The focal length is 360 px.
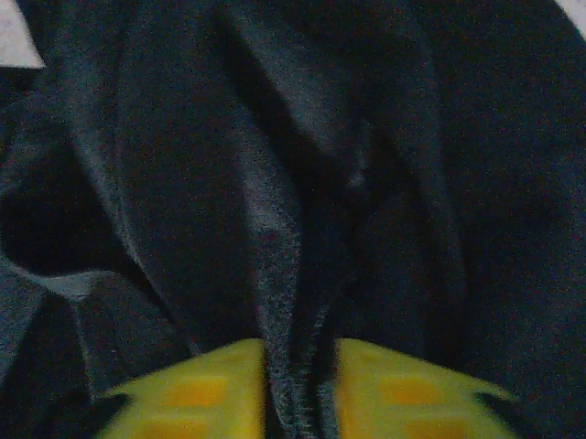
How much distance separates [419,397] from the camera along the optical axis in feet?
0.229

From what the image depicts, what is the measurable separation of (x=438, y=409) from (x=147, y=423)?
0.048 metres

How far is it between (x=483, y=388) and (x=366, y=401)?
0.072 ft

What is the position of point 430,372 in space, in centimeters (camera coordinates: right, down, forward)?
(2.7, 3.0, 7.1)

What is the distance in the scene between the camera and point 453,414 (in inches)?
2.29

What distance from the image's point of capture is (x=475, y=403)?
60 millimetres

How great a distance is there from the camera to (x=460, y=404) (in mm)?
60

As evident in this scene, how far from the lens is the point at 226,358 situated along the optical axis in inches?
3.09

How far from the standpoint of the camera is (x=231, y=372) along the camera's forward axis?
72mm

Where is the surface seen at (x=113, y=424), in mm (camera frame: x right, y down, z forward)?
(-29, 32, 56)

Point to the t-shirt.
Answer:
(275, 183)

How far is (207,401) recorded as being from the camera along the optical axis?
6.7 centimetres

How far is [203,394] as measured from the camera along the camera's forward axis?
0.070 metres
